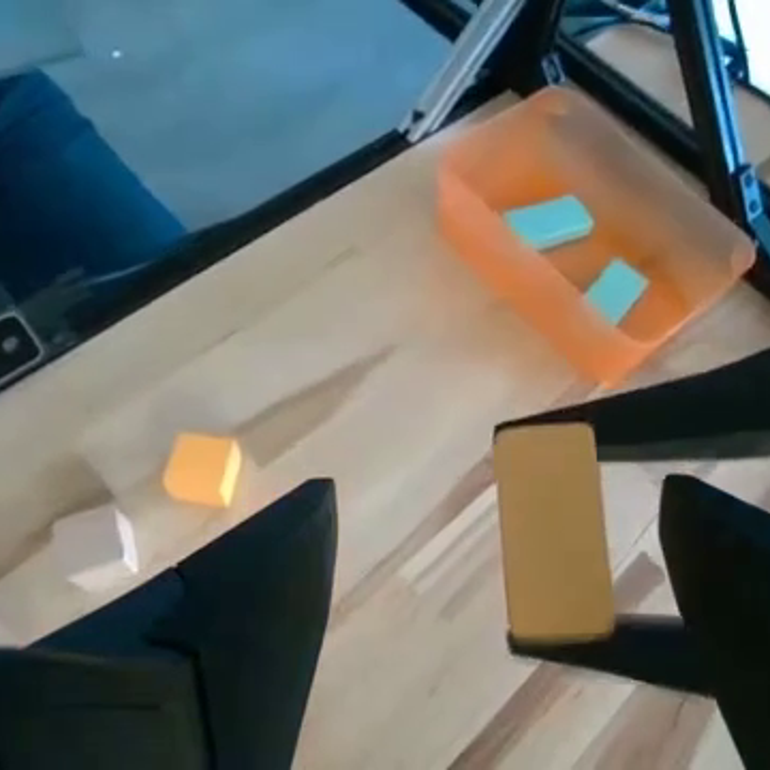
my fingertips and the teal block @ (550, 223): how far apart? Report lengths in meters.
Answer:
0.412 m
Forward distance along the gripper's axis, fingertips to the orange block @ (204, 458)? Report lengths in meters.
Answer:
0.230 m
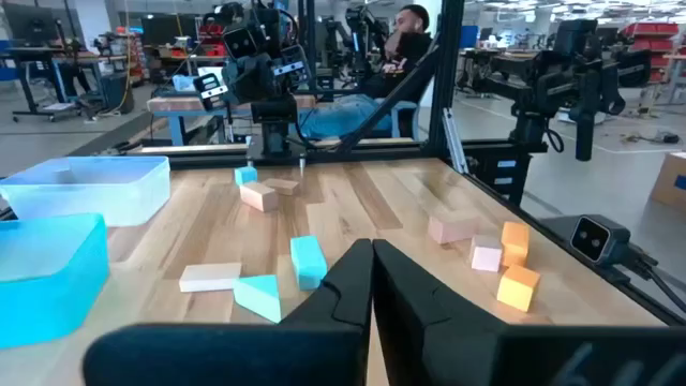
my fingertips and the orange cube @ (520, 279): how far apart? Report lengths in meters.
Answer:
0.289 m
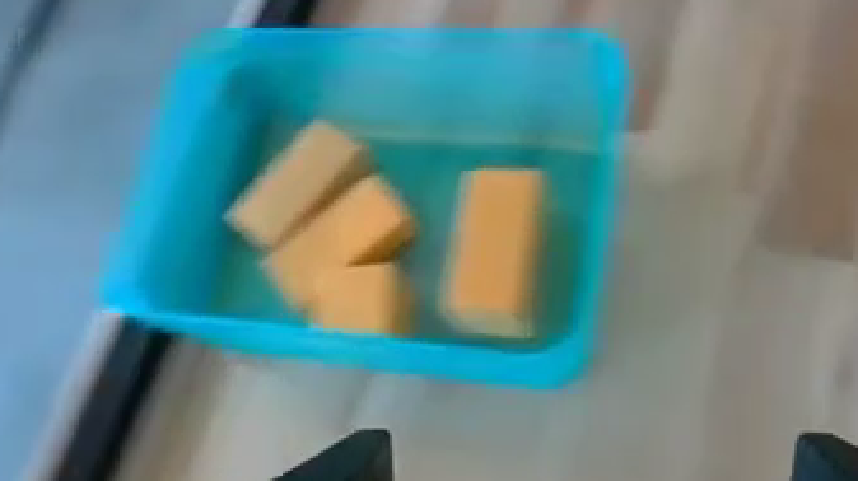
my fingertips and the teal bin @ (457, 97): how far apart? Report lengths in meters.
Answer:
0.269 m
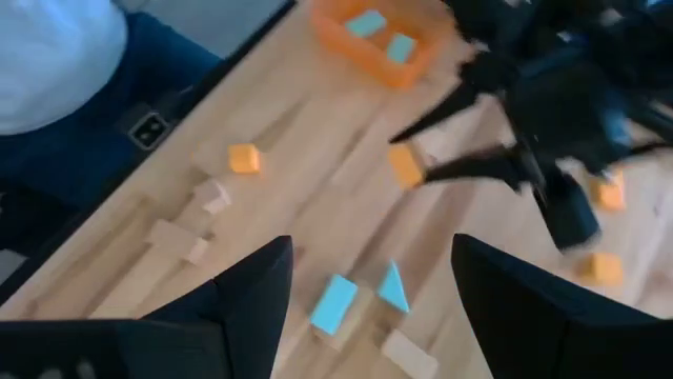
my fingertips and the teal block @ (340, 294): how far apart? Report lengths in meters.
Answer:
0.296 m
